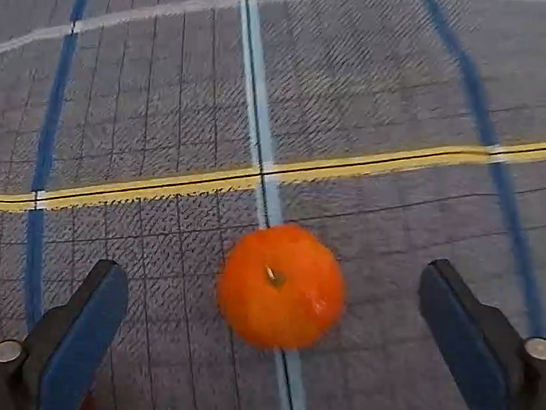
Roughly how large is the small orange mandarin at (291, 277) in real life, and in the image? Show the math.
Real size ≈ 4.0 cm
Opposite edges: (236, 333), (325, 244)
Size in pixels = sqrt((325 - 236)^2 + (333 - 244)^2) = 126 px
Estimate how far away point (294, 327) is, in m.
0.12
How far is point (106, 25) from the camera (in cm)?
21.5
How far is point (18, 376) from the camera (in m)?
0.06
